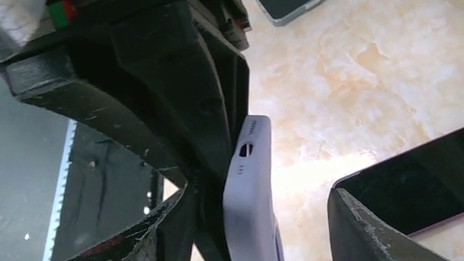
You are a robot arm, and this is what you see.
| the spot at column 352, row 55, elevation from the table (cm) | 0.0 |
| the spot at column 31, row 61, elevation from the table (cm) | 29.8 |
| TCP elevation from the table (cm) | 23.1 |
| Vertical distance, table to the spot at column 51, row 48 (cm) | 29.8 |
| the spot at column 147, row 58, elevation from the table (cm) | 29.1 |
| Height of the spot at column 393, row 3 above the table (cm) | 0.0 |
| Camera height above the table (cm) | 36.4 |
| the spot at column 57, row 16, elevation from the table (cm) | 30.3 |
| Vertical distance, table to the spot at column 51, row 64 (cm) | 29.6 |
